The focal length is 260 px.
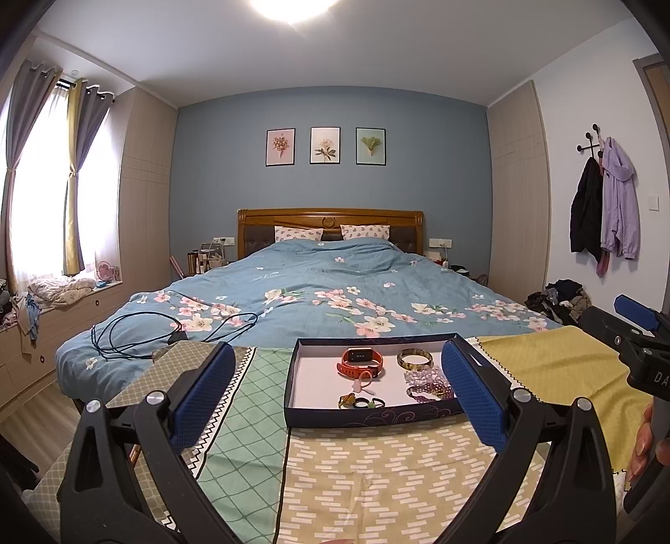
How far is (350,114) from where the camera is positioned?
2.293 m

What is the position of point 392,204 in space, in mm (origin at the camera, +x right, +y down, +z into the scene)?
(537, -638, 2446)

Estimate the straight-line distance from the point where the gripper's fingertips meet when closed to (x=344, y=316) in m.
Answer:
0.612

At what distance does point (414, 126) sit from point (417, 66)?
0.689 m

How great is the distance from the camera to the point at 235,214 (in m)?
2.466

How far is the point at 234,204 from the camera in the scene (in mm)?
2450

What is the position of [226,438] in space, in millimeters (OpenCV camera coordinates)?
(-123, 186, 219)

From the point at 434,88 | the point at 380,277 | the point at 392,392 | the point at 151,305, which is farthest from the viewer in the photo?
the point at 434,88

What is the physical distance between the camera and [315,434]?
9.74 inches

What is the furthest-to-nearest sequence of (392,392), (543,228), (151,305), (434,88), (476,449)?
(434,88) → (543,228) → (151,305) → (392,392) → (476,449)

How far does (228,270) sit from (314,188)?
51.40 inches

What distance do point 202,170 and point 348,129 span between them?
63.40 inches

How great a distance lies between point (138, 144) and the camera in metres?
1.728

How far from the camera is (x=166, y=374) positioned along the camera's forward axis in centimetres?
31.5

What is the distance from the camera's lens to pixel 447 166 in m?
2.368

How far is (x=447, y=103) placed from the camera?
7.353 feet

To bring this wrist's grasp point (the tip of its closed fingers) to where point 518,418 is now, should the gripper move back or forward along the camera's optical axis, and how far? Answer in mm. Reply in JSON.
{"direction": "back", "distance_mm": 81}

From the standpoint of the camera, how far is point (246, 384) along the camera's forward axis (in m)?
0.330

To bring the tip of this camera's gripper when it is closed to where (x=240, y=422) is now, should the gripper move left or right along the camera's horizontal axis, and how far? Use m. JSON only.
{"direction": "left", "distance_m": 0.115}

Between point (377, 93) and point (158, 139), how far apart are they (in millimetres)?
2421

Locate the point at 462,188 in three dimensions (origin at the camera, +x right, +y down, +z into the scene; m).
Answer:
(1.309, -0.857, 2.404)

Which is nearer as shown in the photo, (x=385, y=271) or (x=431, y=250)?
(x=385, y=271)

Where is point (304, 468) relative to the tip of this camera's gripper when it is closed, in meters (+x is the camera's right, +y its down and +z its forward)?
(-0.032, 0.158, 0.063)

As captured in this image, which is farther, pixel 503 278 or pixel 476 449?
pixel 503 278

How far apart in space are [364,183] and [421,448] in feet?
7.979

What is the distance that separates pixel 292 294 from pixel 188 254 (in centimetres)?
191.1

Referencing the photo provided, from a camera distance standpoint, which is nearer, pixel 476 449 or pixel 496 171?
pixel 476 449
